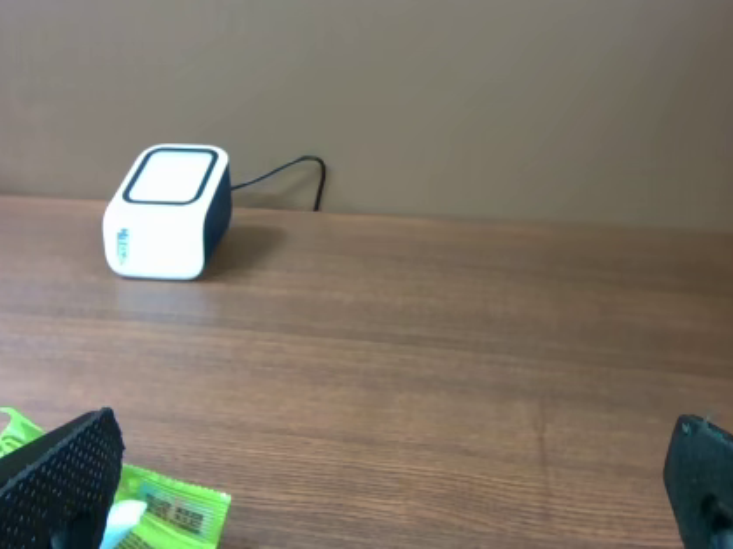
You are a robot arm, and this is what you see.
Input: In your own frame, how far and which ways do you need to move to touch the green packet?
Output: left by 10.4 centimetres, down by 16.9 centimetres and forward by 12.5 centimetres
